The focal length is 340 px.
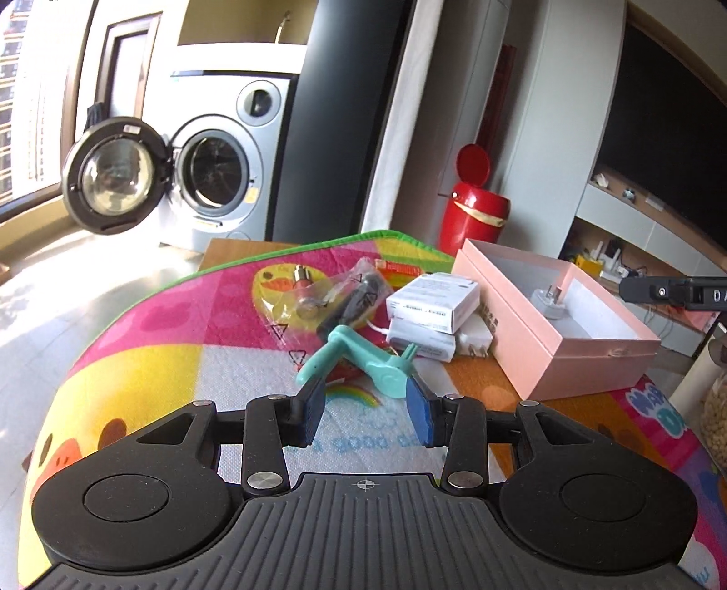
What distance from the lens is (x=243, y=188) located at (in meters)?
1.27

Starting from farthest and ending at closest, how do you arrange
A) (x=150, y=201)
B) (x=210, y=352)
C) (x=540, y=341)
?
(x=150, y=201), (x=540, y=341), (x=210, y=352)

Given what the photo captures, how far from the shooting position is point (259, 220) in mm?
1326

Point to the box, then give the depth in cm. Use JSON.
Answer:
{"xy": [559, 338], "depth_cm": 23.3}

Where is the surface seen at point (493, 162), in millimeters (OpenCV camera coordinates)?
(715, -765, 1693)

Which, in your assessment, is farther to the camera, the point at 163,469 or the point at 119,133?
the point at 119,133

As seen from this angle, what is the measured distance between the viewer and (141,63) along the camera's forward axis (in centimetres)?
107.4

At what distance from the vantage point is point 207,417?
84mm

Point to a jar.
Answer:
(716, 418)

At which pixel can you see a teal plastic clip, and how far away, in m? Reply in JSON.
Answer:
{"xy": [359, 359], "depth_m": 0.238}

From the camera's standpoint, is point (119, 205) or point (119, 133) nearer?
point (119, 133)

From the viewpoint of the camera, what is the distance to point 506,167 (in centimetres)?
152.0

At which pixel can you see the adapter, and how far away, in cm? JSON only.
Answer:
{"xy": [551, 304], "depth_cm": 40.1}

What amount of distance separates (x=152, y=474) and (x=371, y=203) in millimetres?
1261

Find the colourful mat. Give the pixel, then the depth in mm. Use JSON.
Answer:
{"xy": [136, 345], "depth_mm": 215}

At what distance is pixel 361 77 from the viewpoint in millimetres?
1023

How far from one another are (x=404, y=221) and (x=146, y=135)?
1.21 m

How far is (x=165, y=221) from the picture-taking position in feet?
4.52

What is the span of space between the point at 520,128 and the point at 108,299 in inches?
78.33

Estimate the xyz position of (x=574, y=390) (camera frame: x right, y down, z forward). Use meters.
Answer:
(0.199, 0.087, 0.271)

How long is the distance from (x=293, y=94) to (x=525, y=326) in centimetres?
120.0

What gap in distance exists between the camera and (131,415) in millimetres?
164
